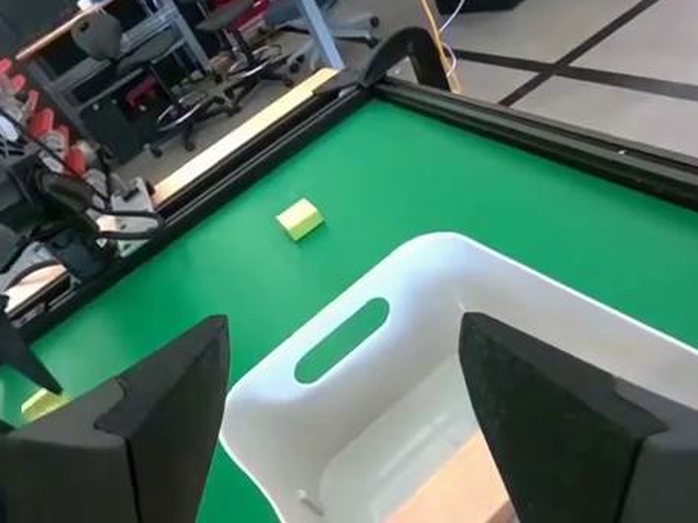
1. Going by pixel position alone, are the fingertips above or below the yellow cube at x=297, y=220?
Below.
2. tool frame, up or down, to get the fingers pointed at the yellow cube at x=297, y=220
Down.
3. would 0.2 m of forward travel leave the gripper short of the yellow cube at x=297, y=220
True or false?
True.
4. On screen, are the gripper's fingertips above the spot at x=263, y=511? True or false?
True.
